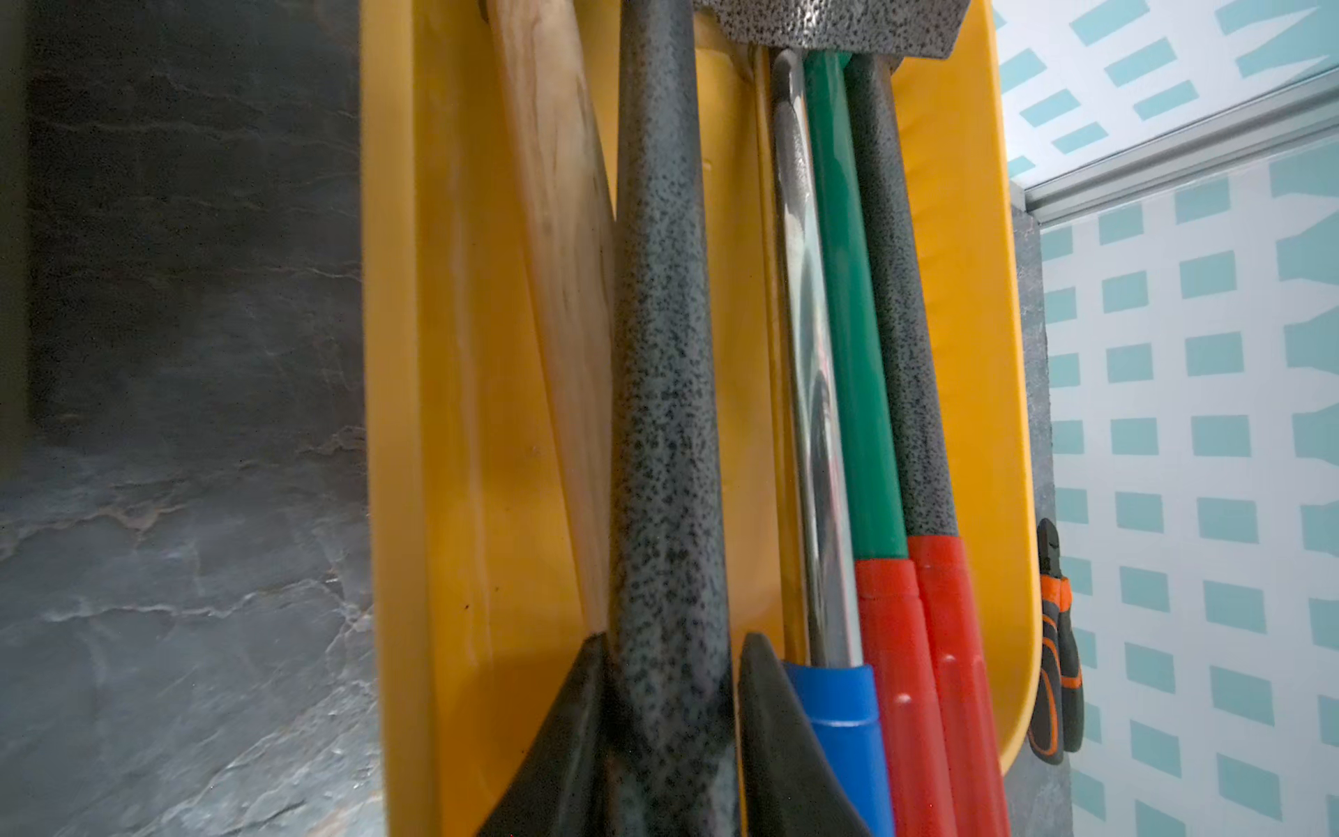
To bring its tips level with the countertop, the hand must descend 0.082 m.
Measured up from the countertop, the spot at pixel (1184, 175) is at 0.082 m.
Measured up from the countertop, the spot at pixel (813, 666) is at 0.073 m.
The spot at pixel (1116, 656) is 0.015 m above the countertop.
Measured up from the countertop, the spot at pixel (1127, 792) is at 0.017 m.
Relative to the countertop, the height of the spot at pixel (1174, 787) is 0.047 m.
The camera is 0.166 m above the countertop.
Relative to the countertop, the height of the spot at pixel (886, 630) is 0.077 m.
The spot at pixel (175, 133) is 0.000 m above the countertop.
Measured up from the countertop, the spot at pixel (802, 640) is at 0.070 m.
